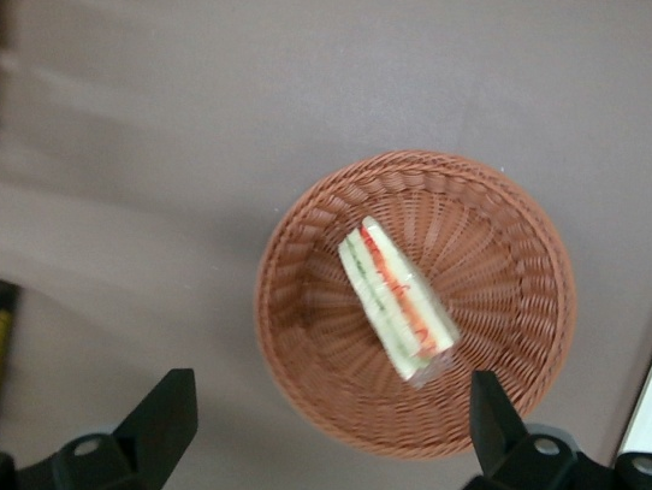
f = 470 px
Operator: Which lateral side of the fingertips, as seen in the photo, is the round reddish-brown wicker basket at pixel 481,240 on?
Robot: Right.
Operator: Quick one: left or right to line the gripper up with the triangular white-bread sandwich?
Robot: Right.
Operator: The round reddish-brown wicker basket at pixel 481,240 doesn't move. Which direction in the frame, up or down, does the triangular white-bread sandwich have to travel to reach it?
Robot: Up.
